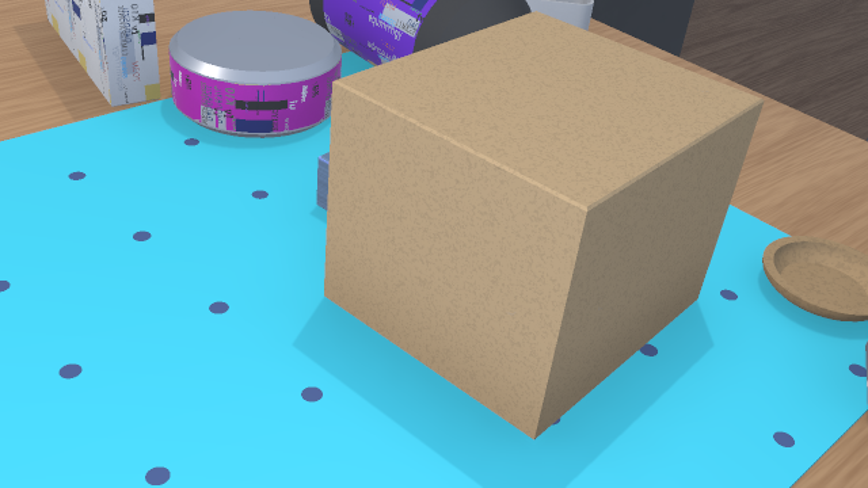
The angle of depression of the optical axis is 34 degrees.
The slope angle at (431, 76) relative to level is 0 degrees.
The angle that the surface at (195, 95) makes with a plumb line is 0 degrees.
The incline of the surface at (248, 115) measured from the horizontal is 90 degrees.
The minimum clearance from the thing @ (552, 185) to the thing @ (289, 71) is 100 millimeters.
